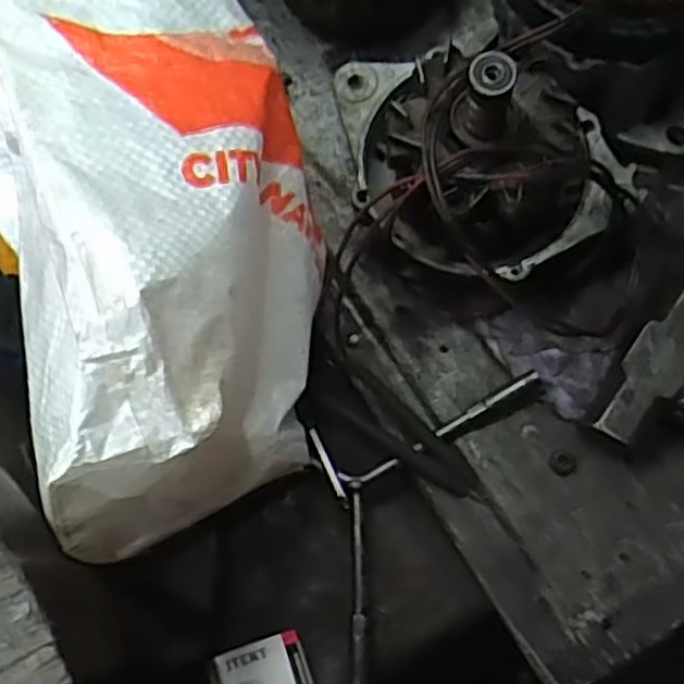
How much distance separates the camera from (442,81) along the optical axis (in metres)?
0.443

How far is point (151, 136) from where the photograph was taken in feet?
1.150

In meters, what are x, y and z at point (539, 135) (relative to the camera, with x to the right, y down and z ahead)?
(0.107, -0.110, 0.436)

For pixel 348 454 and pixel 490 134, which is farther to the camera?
pixel 348 454

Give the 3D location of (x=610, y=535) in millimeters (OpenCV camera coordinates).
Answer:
(166, 119, 468)

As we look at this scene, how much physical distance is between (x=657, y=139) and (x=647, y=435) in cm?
18.9

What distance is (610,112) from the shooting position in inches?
19.64

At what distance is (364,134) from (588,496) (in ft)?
0.847

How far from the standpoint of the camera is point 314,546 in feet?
1.666

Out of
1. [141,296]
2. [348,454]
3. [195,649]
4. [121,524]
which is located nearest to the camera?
[141,296]

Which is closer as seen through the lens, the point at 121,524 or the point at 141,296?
the point at 141,296

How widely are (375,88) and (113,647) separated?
13.68 inches

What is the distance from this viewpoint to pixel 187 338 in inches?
13.05

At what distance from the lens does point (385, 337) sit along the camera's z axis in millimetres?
517

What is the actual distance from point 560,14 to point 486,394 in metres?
0.217

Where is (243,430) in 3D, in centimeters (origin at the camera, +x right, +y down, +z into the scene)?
(-5.3, 4.8, 42.6)

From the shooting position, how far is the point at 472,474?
0.489 m

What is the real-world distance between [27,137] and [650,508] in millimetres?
392

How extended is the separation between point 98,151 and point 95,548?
0.188 metres

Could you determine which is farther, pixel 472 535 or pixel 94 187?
pixel 472 535

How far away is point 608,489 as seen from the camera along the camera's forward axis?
1.557 ft

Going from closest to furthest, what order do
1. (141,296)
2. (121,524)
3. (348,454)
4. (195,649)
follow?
1. (141,296)
2. (121,524)
3. (195,649)
4. (348,454)

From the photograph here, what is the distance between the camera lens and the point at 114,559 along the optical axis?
0.402 m
